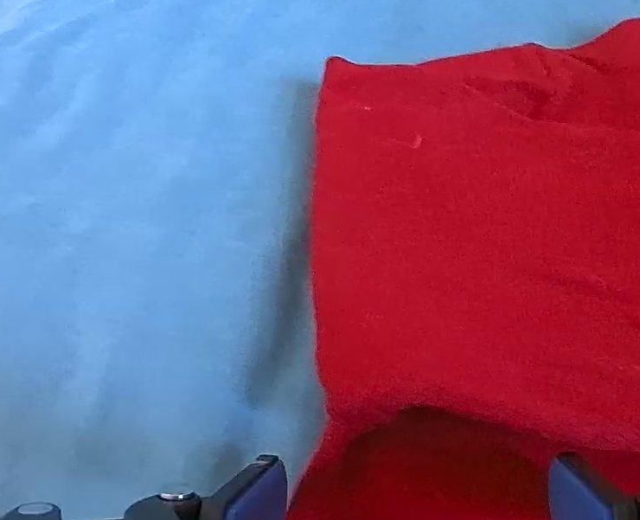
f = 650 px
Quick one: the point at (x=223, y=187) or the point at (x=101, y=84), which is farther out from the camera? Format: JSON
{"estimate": "point at (x=101, y=84)"}
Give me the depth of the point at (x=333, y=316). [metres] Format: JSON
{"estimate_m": 0.168}
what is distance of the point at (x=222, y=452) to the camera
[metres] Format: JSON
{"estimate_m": 0.164}
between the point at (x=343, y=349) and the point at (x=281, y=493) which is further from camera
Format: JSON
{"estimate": "point at (x=343, y=349)"}
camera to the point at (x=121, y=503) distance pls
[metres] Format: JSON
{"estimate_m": 0.157}
